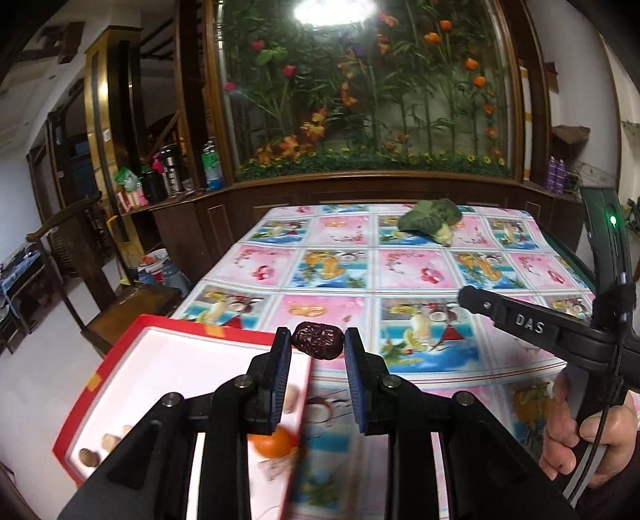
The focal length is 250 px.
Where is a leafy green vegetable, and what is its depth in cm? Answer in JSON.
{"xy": [434, 218], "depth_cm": 44.7}
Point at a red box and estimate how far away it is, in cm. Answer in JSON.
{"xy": [120, 352], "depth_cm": 24.0}
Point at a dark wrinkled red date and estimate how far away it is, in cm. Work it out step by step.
Pixel: (318, 341)
Endpoints: (314, 358), (320, 323)
Span in the image = sqrt((320 - 314)^2 + (358 - 323)^2) = 36 px
True span: about 1.8 cm
Distance from the camera = focal length * true span / span in the image = 250 * 1.8 / 36 = 12.5 cm
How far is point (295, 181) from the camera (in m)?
1.29
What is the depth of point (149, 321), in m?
0.29
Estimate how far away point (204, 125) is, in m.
1.33
